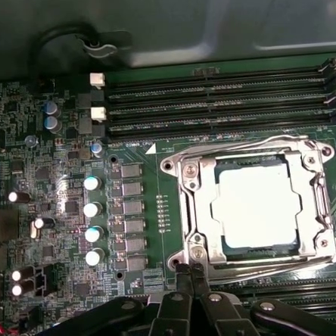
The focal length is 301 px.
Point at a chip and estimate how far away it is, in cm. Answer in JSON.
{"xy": [260, 204], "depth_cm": 16.5}
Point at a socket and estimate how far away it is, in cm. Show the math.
Pixel: (305, 246)
Edges: (180, 218), (328, 199)
Apparent size = sqrt((328 - 180)^2 + (218 - 199)^2) = 149 px
Actual size: about 8.3 cm
Distance = focal length * actual size / apparent size = 301 * 8.3 / 149 = 16.8 cm
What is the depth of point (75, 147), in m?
0.180
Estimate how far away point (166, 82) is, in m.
0.183
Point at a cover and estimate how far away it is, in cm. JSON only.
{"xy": [204, 201], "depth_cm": 16.8}
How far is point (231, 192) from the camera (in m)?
0.167
